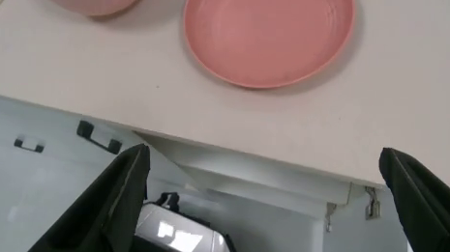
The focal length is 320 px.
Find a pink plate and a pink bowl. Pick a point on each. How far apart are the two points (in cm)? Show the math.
Pink plate: pixel (267, 35), depth ≈ 34.8 cm
Pink bowl: pixel (97, 4), depth ≈ 33.0 cm
Difference in the image plane ≈ 18.3 cm
Depth difference = 34.8 - 33.0 = 1.8 cm
Total distance = sqrt(difference in the image plane^2 + depth difference^2) = sqrt(18.3^2 + 1.8^2) = 18.4 cm
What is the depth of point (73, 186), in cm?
119.7
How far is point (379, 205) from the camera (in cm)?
39.7
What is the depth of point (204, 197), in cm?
109.1
